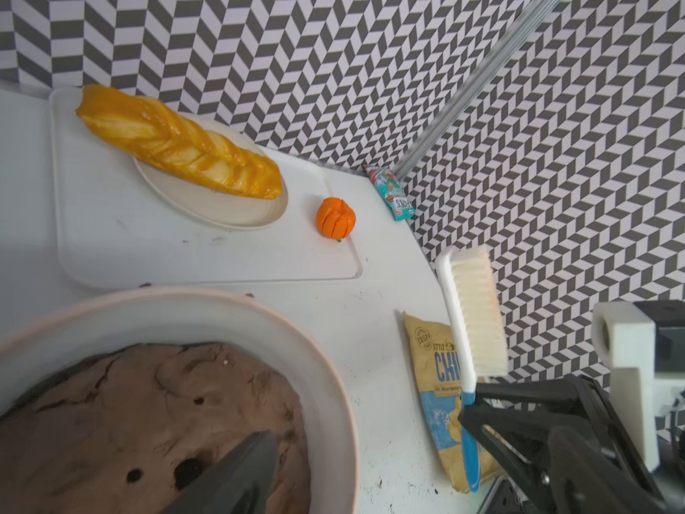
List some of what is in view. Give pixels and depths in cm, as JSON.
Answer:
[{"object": "ceramic pot", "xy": [311, 357], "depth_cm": 24.3}, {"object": "white-bristled brush", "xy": [474, 310], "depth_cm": 18.8}]

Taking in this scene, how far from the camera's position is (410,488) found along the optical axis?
0.387 m

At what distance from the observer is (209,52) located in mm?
458

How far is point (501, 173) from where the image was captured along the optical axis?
65.8 cm

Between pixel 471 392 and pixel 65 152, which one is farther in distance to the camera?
pixel 65 152

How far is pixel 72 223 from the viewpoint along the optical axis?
0.345 meters

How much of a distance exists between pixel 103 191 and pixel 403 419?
48.7 cm

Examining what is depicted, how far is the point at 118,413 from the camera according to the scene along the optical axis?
198mm

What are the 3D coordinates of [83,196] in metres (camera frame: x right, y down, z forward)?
(-0.275, -0.060, 0.366)

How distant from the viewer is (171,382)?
0.220m

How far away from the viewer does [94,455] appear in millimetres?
184

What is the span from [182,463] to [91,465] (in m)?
0.044

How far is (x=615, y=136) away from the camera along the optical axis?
0.494m

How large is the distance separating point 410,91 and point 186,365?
0.657 metres

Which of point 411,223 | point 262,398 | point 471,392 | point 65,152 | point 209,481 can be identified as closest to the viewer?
point 209,481

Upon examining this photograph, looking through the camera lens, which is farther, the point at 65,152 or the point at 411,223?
the point at 411,223

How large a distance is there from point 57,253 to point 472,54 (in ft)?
2.507

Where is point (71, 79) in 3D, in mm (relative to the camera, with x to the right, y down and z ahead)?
(-328, -203, 428)
